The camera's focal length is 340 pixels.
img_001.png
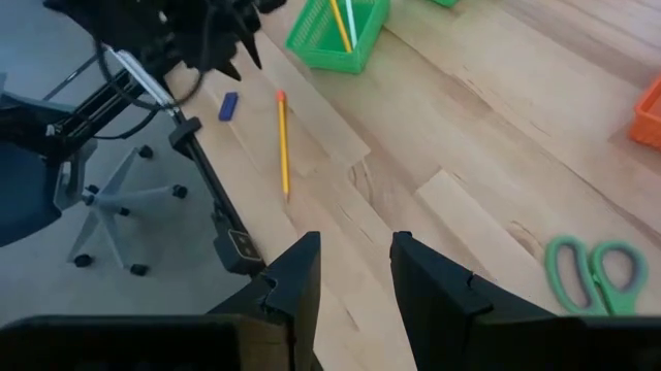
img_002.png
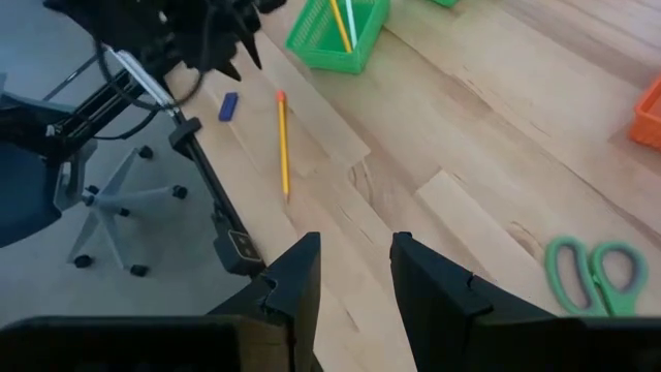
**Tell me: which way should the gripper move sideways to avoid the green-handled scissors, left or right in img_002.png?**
Left

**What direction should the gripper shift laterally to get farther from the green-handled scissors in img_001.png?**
Left

